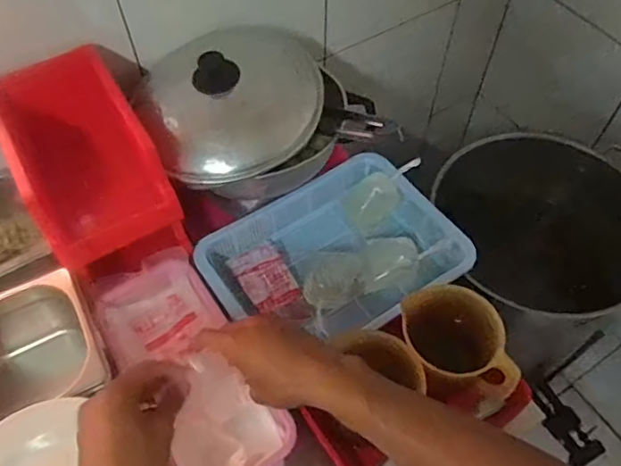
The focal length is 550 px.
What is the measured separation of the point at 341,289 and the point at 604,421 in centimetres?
105.8

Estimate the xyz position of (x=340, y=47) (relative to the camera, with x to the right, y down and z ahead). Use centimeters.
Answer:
(6.7, -41.7, 124.5)

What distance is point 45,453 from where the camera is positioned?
523mm

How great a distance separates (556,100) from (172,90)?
0.80 m

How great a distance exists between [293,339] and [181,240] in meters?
0.24

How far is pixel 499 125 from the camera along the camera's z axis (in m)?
1.25

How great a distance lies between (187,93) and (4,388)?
1.342 feet

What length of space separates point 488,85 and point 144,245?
86.3cm

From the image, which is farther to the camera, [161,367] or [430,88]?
[430,88]

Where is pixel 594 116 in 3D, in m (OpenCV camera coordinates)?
(0.539, -0.221, 1.048)

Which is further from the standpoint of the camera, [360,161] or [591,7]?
[591,7]

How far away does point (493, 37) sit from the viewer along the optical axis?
3.735ft

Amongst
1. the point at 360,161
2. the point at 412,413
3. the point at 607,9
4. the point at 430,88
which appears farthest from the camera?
the point at 430,88

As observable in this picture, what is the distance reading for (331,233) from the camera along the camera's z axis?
751mm

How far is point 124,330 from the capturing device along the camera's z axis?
0.67m

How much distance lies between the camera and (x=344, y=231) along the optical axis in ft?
2.47

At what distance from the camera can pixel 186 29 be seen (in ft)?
2.67

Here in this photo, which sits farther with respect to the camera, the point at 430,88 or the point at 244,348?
the point at 430,88

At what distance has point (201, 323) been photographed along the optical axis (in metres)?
0.66

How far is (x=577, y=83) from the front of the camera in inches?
40.90

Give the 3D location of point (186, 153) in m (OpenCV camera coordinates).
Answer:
(-0.141, -0.090, 0.626)

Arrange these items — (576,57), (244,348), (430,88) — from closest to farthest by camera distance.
(244,348)
(576,57)
(430,88)

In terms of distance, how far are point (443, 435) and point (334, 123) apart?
0.40 meters
